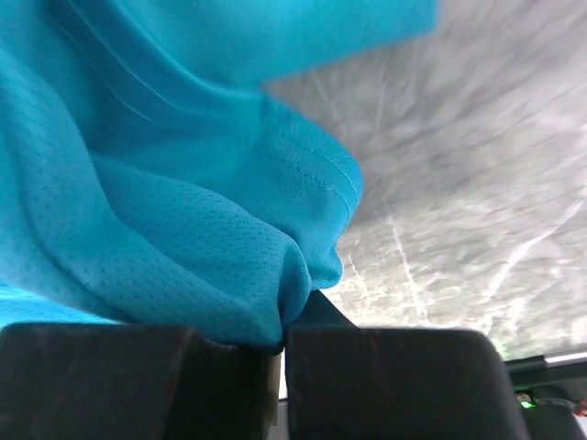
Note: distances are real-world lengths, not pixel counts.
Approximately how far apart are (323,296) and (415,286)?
9.6 centimetres

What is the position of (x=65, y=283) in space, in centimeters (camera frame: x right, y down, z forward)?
(-4.8, 1.3, 7.3)

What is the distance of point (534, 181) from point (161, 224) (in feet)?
0.443

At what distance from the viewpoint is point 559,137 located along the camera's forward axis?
4.96 inches

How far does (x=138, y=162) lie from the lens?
0.114 metres

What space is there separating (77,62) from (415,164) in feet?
0.366

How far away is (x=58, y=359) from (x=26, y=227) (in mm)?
54

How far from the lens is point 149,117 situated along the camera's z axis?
11.3cm

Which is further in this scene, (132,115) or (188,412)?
(132,115)

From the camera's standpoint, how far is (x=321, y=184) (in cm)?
11.9

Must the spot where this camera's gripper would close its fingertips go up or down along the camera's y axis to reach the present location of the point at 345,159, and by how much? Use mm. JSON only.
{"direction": "up", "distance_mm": 38}

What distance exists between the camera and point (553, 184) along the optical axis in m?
0.140

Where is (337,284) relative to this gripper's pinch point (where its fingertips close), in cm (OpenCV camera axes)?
(2.3, 1.4, 2.8)

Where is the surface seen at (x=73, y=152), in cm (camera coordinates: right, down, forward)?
(-5.2, -1.5, 8.2)

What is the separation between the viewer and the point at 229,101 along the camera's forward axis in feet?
0.359

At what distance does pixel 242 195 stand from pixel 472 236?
0.341 feet

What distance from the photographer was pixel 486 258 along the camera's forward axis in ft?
0.549

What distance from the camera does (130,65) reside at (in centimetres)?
10.2

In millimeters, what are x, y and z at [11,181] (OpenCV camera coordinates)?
(-59, -8, 73)

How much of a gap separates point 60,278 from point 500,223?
0.156 m

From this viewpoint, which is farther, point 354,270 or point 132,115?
point 354,270

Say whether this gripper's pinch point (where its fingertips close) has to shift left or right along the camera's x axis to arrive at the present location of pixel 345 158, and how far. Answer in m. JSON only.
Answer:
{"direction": "right", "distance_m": 0.020}

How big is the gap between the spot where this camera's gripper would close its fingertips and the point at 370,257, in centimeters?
4.0

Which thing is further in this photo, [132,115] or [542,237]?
[542,237]

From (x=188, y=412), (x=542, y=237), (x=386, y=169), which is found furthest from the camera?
(x=542, y=237)

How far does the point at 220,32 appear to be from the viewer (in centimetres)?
9.9

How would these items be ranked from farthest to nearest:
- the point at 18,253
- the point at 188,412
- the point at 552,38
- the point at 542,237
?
the point at 542,237, the point at 552,38, the point at 18,253, the point at 188,412
